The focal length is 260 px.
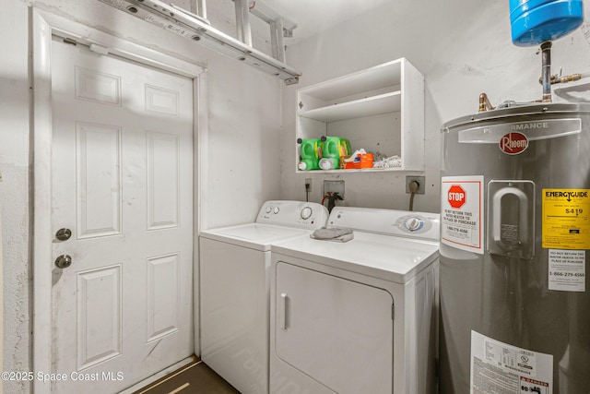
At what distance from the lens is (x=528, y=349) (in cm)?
84

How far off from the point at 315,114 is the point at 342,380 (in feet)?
5.56

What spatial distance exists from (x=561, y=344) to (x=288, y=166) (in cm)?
208

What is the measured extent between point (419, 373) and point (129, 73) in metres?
2.23

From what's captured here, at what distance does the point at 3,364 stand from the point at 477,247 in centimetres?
211

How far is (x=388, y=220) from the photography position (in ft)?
5.40

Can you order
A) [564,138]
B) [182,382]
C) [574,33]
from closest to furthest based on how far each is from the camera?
[564,138], [574,33], [182,382]

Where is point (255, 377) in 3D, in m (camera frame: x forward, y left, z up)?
(1.54, 0.23, -1.06)

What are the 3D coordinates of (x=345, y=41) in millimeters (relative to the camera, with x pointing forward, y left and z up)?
(2111, -404, 1245)

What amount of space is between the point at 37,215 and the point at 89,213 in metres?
0.24

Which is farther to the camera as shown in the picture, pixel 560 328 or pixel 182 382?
pixel 182 382

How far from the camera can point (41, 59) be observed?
1277mm

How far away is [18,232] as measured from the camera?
1254 millimetres

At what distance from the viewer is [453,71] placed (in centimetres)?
164

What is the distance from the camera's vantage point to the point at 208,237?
1862 mm

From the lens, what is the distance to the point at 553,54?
135 centimetres

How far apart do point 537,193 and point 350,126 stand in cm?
148

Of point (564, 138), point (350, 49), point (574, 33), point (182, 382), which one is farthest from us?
point (350, 49)

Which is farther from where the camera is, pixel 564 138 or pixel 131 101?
pixel 131 101

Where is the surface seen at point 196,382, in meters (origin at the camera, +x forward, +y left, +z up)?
(1.74, 0.65, -1.22)

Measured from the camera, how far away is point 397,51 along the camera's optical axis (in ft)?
6.13

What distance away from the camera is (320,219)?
193 centimetres

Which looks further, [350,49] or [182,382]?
[350,49]
